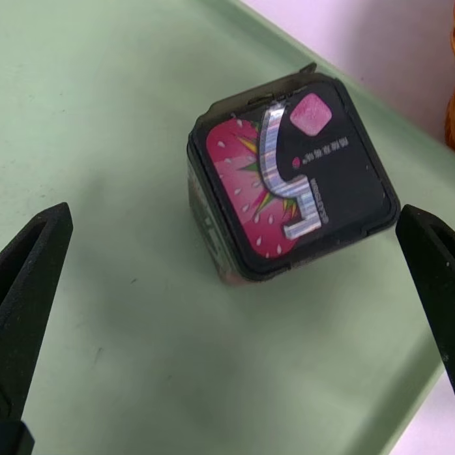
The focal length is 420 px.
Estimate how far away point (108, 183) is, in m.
0.182
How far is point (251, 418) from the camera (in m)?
0.169
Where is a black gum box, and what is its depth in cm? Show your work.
Pixel: (293, 194)
Edge pixels: (247, 91), (317, 258)
Span in pixels = √((317 − 247)² + (258 − 91)²) = 181 px
Physical span ≈ 4.4 cm
Depth = focal length × physical span / span in pixels = 420 × 4.4 / 181 = 10.2 cm
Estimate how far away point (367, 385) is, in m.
0.172
